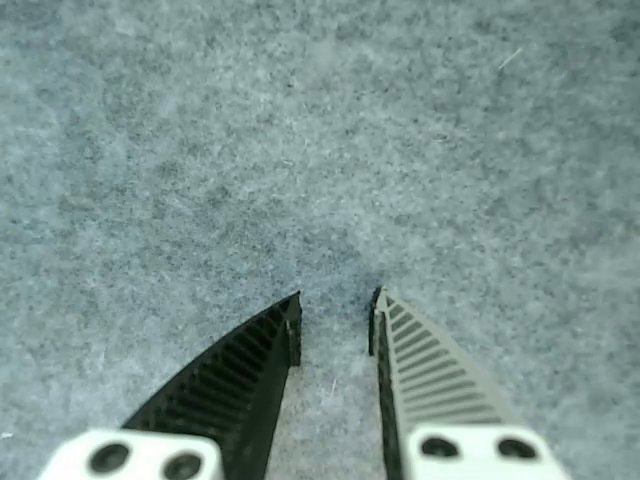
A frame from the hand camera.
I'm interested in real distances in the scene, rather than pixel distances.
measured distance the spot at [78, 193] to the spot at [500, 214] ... 5 inches
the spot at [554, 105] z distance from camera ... 5 inches
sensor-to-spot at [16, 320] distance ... 5 inches
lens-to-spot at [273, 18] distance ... 5 inches
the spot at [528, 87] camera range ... 5 inches
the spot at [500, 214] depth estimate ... 5 inches
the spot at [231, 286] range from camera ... 5 inches
